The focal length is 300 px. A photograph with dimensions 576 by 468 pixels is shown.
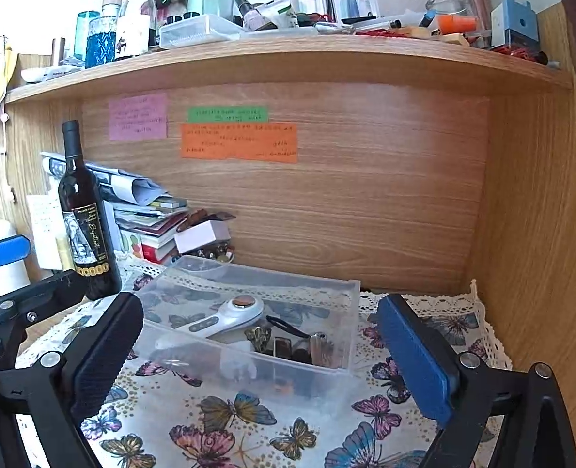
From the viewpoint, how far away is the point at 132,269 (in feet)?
1.515

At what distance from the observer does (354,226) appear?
49.1cm

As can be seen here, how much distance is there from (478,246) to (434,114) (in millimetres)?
222

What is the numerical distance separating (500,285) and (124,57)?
563mm

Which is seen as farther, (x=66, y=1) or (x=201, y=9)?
(x=66, y=1)

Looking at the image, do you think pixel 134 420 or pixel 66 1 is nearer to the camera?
pixel 134 420

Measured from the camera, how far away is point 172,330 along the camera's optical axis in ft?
0.898

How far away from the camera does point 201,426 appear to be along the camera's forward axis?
24.4 cm

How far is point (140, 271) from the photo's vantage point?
463mm

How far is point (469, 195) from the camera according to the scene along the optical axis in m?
0.427

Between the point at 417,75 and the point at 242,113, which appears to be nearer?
the point at 417,75

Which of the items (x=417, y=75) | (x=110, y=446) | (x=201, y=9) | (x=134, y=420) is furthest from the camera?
(x=201, y=9)

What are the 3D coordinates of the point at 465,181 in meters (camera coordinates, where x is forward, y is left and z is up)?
(0.421, -0.291, 0.079)

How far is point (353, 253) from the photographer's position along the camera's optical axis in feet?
1.665

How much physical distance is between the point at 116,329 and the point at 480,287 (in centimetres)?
47.3

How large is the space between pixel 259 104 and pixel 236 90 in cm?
4.6

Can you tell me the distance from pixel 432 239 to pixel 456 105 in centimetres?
22.2

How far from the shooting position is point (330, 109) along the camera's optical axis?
1.403 feet

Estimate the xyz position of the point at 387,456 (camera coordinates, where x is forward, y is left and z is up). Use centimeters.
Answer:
(21.3, -9.9, -21.0)

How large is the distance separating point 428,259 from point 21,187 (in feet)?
2.451

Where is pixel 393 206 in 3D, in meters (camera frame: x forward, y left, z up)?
(0.465, -0.173, 0.043)

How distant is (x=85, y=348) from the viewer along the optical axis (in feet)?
0.224

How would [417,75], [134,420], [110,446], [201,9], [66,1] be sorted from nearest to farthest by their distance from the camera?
[110,446], [134,420], [417,75], [201,9], [66,1]
